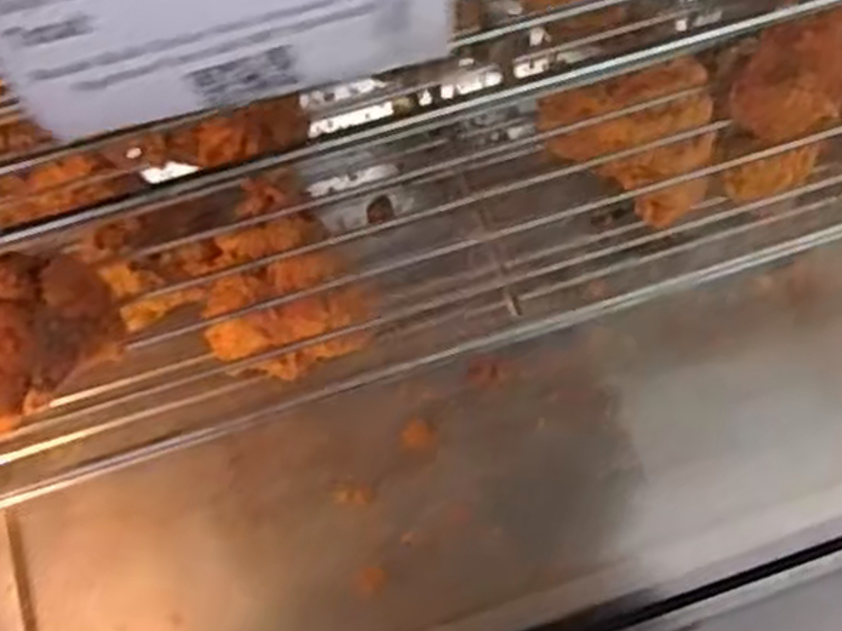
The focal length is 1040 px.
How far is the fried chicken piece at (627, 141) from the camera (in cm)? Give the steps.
Endpoints: (539, 133), (716, 133)
Real span ≈ 9.2 cm
Apparent span = 716 - 539 = 177 px
Depth = focal length · real span / apparent span = 1040 · 9.2 / 177 = 54.1 cm
